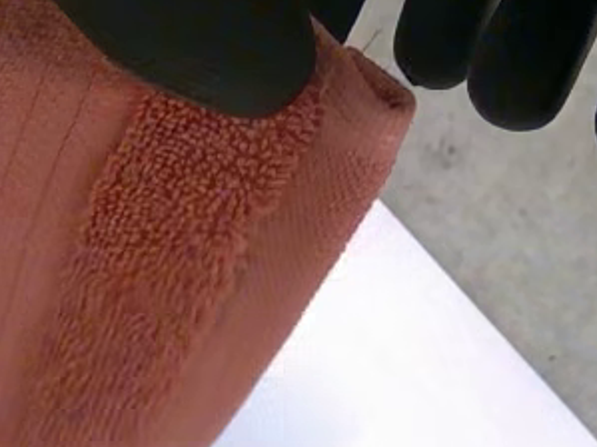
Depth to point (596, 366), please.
0.638 m.
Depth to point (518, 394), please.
0.600 m.
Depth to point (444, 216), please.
0.673 m.
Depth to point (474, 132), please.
0.648 m.
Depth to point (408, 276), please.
0.622 m.
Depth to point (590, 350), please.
0.638 m.
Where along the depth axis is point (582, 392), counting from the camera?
0.647 m.
